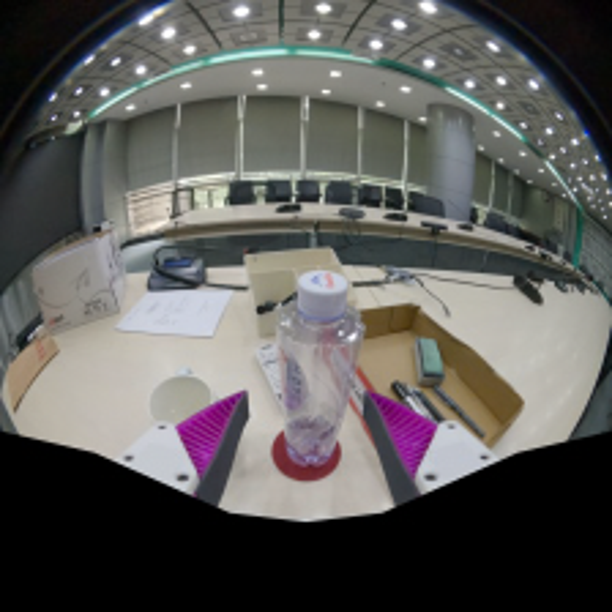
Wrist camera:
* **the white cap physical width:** 28 mm
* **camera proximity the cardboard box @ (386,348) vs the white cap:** The white cap
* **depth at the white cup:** 249 mm
